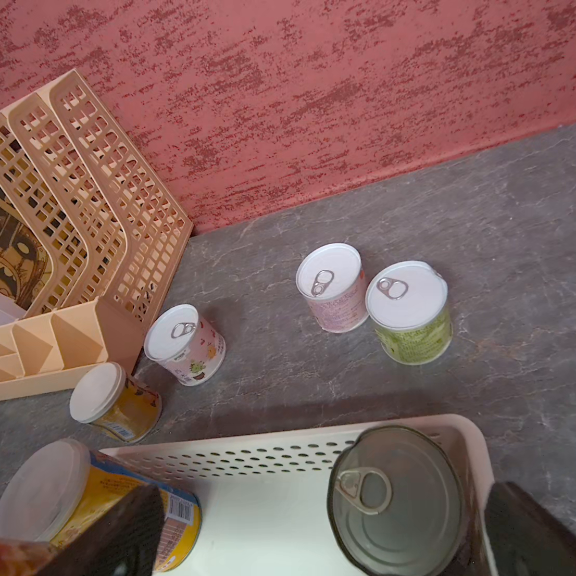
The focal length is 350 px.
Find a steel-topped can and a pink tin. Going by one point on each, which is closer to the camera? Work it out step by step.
Steel-topped can: pixel (409, 291), depth ≈ 32.9 cm
Pink tin: pixel (329, 272), depth ≈ 38.4 cm
Depths: 32.9 < 38.4
Closer: steel-topped can
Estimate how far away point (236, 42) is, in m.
0.459
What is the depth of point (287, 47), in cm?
45.8
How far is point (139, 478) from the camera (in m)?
0.284
